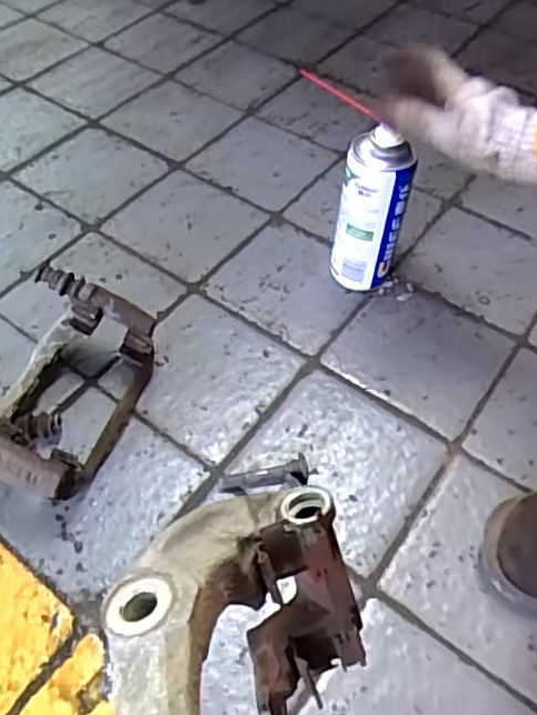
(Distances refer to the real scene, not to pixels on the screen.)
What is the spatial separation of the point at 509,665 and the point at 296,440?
232 mm

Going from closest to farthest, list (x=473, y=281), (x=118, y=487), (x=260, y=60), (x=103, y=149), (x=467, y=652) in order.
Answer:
(x=467, y=652), (x=118, y=487), (x=473, y=281), (x=103, y=149), (x=260, y=60)

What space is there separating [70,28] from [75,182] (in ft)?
1.317

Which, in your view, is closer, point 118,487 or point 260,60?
point 118,487

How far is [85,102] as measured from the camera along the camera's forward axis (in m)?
0.891

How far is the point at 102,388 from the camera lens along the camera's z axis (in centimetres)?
62.2

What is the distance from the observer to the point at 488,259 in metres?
0.747

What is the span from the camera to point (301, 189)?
0.823 m

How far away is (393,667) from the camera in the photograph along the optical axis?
1.616ft

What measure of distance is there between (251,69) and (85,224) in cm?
40.7

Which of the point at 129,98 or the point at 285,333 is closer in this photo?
the point at 285,333

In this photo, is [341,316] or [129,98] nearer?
[341,316]

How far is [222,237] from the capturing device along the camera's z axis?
2.479 ft

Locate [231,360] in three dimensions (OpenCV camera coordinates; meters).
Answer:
(-0.037, 0.002, 0.646)

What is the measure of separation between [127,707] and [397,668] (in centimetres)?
34.7

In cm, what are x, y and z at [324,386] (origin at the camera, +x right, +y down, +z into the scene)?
(5.3, 2.8, 63.2)

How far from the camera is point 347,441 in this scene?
23.41 inches

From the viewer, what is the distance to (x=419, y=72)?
57.3cm

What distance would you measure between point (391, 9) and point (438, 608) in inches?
40.49

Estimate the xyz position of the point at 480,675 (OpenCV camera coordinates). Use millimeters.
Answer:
(151, 227, 494)

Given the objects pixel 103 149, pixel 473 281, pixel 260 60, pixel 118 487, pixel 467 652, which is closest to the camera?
pixel 467 652

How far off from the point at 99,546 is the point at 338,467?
0.211m

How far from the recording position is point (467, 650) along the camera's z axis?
0.504 meters
